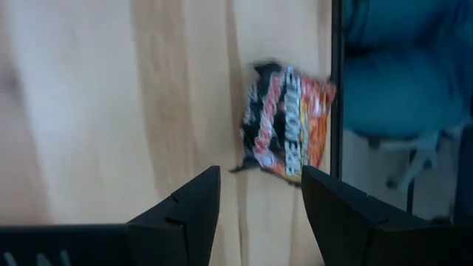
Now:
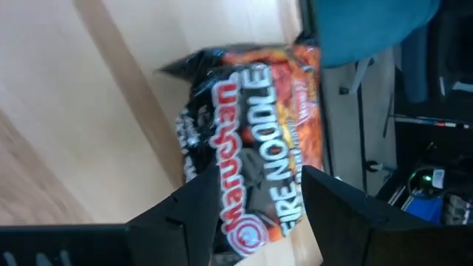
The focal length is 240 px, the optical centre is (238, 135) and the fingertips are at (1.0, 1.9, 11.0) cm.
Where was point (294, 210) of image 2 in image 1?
[295, 163]
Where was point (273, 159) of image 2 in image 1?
[291, 127]
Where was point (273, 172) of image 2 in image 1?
[288, 132]
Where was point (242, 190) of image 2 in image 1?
[270, 134]
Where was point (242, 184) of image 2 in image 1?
[271, 131]
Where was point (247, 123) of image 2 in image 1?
[282, 100]
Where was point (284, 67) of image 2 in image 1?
[309, 82]
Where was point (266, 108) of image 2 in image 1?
[295, 96]
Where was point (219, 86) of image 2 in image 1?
[274, 77]
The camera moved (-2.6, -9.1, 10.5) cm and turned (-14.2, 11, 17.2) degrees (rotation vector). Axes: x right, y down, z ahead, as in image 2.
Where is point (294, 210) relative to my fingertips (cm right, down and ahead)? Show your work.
Match in image 1: (295, 163)
Lens distortion: small
With the camera's turn undone = (295, 163) rotated by (14.2, -11, -17.2) degrees = (245, 93)
Parallax in y = 93 - 210 = -117 px
Pixels from centre = 93 - 135 = -42 px
Depth = (focal length × move down - pixels from centre × move ahead) / parallax = (240 × (-9.1) - (-42) × 10.5) / (-117) = (-2184 - (-441)) / (-117) = -1743 / (-117) = 14.9 cm
Right of the camera = (x - centre x) × depth / focal length = (294 - 238) × 14.9 / 240 = 3.5 cm
Down from the camera = (y - centre y) × depth / focal length = (210 - 135) × 14.9 / 240 = 4.7 cm
From the fingertips = (right, down, depth) - fingertips = (3.5, 4.7, 14.9) - (1.0, 1.9, 11.0) = (2.5, 2.8, 3.9) cm
Is that point where the fingertips would close? no
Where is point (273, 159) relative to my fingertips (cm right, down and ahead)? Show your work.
Match in image 1: (291, 127)
Lens distortion: small
With the camera's turn undone = (291, 127) rotated by (14.2, -11, -17.2) degrees = (232, 58)
Parallax in y = 58 - 159 = -101 px
Pixels from centre = 58 - 135 = -77 px
Depth = (focal length × move down - pixels from centre × move ahead) / parallax = (240 × (-9.1) - (-77) × 10.5) / (-101) = (-2184 - (-808.5)) / (-101) = -1375.5 / (-101) = 13.6 cm
Right of the camera = (x - centre x) × depth / focal length = (273 - 238) × 13.6 / 240 = 2.0 cm
Down from the camera = (y - centre y) × depth / focal length = (159 - 135) × 13.6 / 240 = 1.4 cm
From the fingertips = (right, down, depth) - fingertips = (2.0, 1.4, 13.6) - (1.0, 1.9, 11.0) = (1.0, -0.5, 2.6) cm
Is that point where the fingertips would close? no
